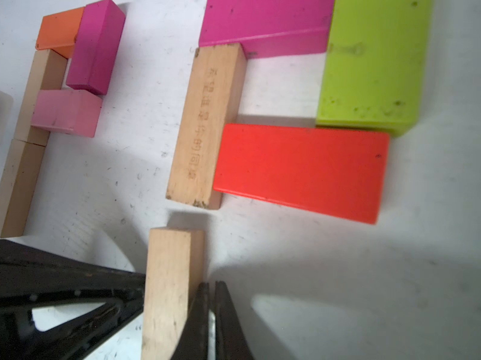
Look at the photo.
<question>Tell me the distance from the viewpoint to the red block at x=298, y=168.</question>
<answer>The depth of the red block at x=298, y=168 is 7.9 cm.</answer>
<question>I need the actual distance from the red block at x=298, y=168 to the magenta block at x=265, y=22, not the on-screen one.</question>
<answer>The real-world distance between the red block at x=298, y=168 and the magenta block at x=265, y=22 is approximately 6.5 cm.</answer>
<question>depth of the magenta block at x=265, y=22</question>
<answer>The camera is separated from the magenta block at x=265, y=22 by 9.2 cm.</answer>
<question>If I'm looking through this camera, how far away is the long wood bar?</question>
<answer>The range from the camera to the long wood bar is 9.9 cm.</answer>
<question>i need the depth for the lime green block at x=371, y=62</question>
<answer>The lime green block at x=371, y=62 is at a depth of 7.4 cm.</answer>
